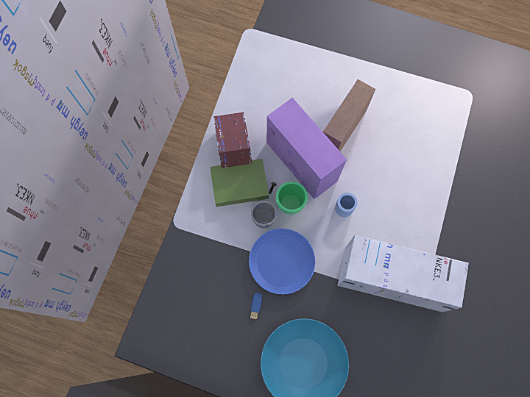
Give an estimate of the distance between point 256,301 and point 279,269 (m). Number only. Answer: 0.073
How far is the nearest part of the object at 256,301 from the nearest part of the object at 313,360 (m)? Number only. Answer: 0.048
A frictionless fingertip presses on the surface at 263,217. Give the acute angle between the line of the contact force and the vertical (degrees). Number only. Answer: 0
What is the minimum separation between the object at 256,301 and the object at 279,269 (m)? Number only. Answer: 0.014
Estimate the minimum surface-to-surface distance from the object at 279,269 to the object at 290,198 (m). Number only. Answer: 0.027
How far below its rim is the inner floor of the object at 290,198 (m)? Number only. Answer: 0.049
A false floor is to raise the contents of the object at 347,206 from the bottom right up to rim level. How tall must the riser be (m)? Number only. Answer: 0.043
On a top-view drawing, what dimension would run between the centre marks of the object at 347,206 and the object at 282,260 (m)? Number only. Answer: 0.158
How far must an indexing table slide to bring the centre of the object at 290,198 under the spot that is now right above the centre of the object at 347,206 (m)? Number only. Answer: 0.103
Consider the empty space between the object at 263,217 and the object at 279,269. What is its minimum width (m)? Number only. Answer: 0.008
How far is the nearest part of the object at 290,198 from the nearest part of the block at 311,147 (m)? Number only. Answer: 0.014
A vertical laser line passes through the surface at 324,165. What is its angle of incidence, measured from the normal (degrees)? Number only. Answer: 0
